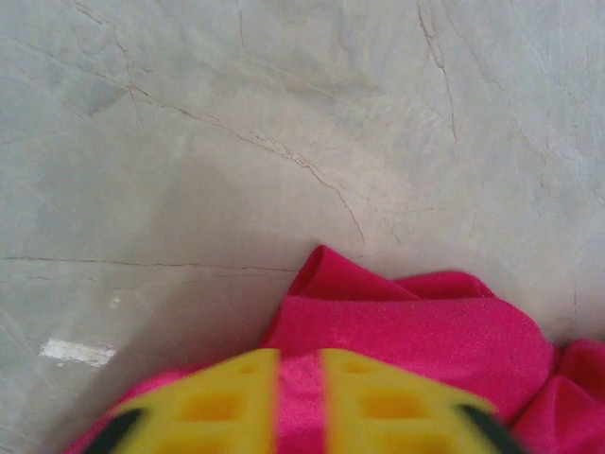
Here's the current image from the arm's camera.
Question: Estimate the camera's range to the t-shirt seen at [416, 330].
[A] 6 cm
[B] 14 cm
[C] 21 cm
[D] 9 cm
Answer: B

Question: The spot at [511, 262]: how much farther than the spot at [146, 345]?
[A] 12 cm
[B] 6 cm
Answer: B

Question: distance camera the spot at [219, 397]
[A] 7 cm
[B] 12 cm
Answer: A

